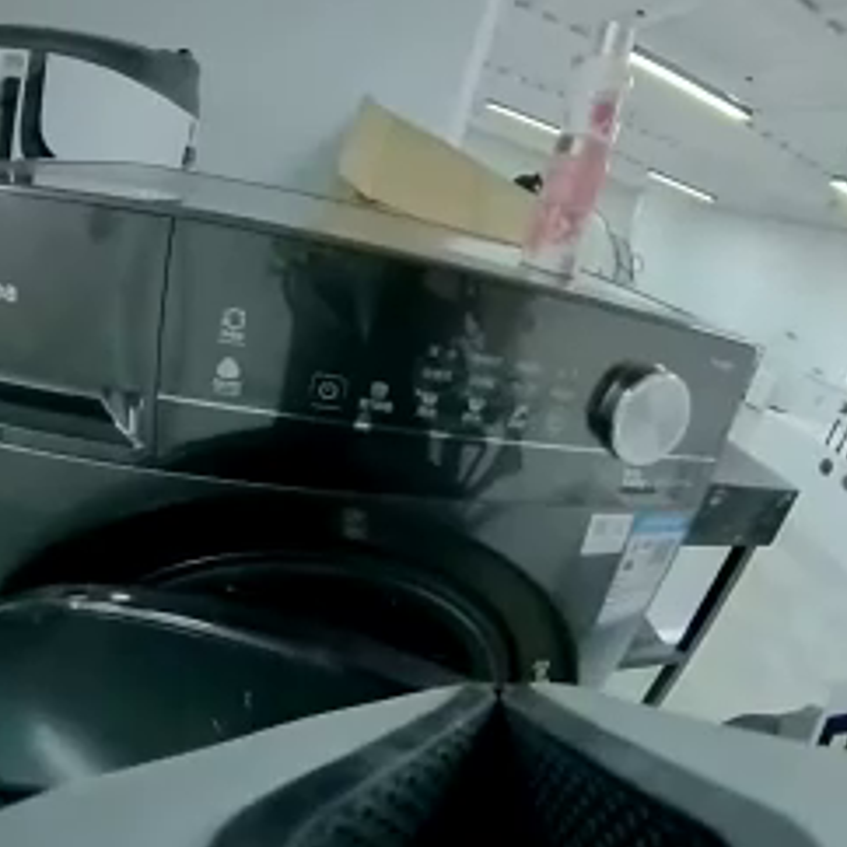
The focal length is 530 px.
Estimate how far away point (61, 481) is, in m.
0.243
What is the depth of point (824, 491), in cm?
302.2
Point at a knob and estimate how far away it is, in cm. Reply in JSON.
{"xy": [638, 414], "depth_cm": 32.4}
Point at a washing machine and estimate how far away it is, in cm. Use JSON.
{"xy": [218, 456], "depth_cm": 26.2}
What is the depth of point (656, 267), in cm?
598.0
